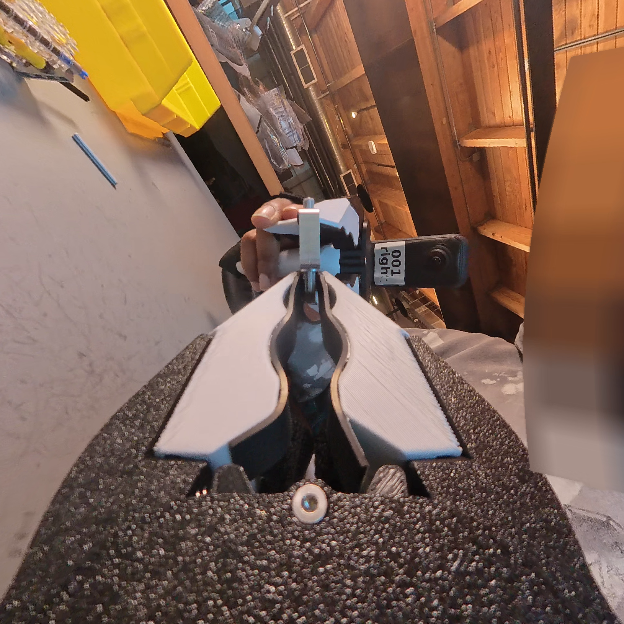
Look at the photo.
depth reading for the point at (309, 448) - 14.4 in.
est. distance the point at (406, 78) to the point at (584, 509) - 175.0 in.
viewer distance to the point at (570, 609) - 1.7 in.
the point at (79, 270) observed depth - 6.5 in.
the point at (79, 270) to the point at (497, 250) dist - 203.9 in.
the point at (406, 78) depth (from camera) - 138.3 in.
the point at (17, 337) depth from viewpoint - 4.6 in.
farther one between the point at (584, 509) and the point at (497, 250) - The point at (497, 250).
